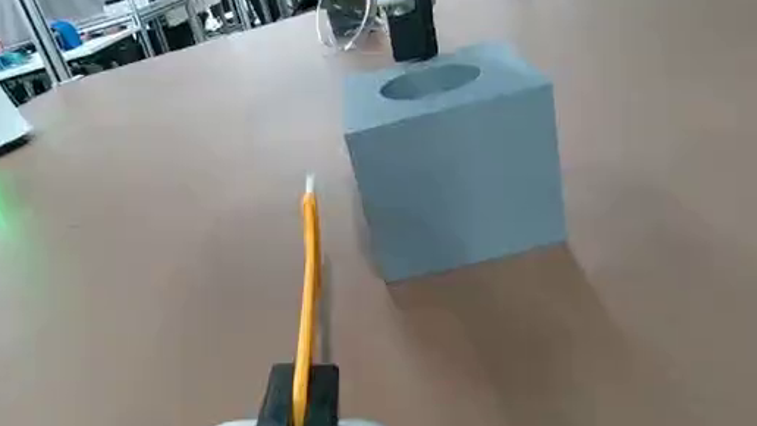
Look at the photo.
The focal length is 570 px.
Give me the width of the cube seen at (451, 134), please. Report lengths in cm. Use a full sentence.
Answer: A gripper closing on the cube seen at (451, 134) needs an opening of about 9 centimetres.
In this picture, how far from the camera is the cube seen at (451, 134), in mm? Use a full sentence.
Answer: The camera sees the cube seen at (451, 134) at a depth of 240 millimetres.
